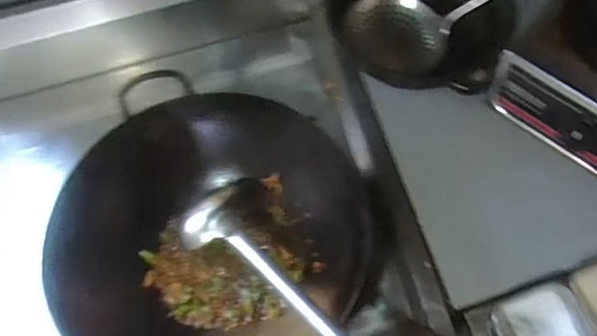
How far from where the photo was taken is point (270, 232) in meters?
0.803

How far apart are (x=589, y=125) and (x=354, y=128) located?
340 mm

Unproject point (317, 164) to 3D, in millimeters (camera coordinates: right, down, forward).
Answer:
(28, -5, 744)

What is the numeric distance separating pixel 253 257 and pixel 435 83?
39.3 centimetres

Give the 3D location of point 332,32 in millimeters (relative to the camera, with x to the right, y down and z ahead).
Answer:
(58, -214, 887)

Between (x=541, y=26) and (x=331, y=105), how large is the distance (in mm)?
345

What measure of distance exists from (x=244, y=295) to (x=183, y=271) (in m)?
0.095

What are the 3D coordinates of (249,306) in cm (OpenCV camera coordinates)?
(-6.2, 18.6, 75.8)

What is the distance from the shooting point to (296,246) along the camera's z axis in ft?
2.595

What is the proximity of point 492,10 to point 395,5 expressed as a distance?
0.154 m

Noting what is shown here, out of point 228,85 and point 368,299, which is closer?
point 368,299

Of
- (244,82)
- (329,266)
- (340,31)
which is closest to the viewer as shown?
(329,266)

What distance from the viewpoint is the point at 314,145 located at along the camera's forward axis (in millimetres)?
743

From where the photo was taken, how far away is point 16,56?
1019mm

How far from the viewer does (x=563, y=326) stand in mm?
681

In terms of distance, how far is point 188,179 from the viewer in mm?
762

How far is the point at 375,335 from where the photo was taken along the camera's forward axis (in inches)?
29.33

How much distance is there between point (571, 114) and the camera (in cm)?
72.9

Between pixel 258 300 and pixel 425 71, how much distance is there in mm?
427

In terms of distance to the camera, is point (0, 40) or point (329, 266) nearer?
point (329, 266)

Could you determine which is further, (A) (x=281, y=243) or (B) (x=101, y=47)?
(B) (x=101, y=47)

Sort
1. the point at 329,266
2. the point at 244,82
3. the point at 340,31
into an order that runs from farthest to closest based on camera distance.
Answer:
the point at 244,82 → the point at 340,31 → the point at 329,266

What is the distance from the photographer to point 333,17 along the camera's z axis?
0.889m
